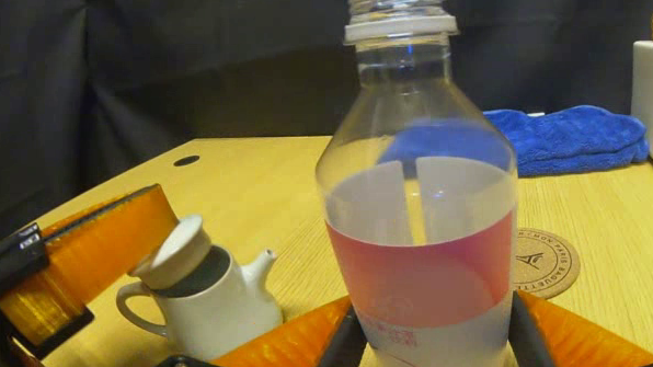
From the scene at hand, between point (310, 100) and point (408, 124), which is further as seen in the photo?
point (310, 100)

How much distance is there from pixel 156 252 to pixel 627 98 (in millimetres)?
537

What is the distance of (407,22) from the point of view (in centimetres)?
7.2

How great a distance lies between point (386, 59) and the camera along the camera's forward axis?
0.08 meters

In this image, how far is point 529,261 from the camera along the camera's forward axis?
0.581 feet

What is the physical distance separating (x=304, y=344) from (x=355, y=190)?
68 millimetres

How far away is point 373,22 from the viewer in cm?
7.5

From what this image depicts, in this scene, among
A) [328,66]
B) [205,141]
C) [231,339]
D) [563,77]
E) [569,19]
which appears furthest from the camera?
[205,141]

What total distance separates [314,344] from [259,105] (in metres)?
0.58

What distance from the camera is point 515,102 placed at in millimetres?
414

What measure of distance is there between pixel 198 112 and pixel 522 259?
27.57 inches

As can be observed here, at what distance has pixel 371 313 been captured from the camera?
0.325 ft

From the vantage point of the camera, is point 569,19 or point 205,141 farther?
point 205,141

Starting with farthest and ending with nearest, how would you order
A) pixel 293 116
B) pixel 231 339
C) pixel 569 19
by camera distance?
pixel 293 116 > pixel 569 19 > pixel 231 339

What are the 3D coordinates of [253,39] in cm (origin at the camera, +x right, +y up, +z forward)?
(-14.4, 27.5, 56.3)

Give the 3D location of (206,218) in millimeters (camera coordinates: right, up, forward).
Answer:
(-136, -45, 371)

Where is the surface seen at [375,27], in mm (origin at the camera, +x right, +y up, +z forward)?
(10, 41, 74)

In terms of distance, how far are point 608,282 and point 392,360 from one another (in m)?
0.14

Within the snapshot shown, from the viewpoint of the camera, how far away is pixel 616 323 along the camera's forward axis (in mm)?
116

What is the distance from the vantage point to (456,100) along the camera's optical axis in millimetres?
80

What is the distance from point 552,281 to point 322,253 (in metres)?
0.16

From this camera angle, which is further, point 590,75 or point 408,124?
point 590,75

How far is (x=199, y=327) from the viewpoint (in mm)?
149
